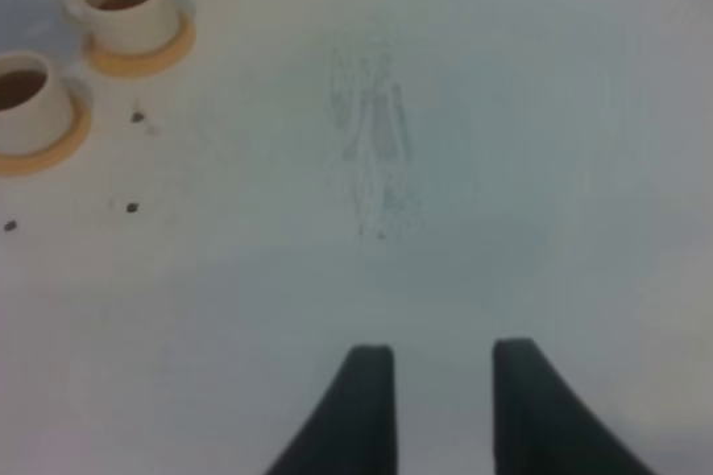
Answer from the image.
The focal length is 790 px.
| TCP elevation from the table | 23.2 cm. |
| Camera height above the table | 34.3 cm. |
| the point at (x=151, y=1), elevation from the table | 4.4 cm. |
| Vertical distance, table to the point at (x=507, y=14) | 0.0 cm. |
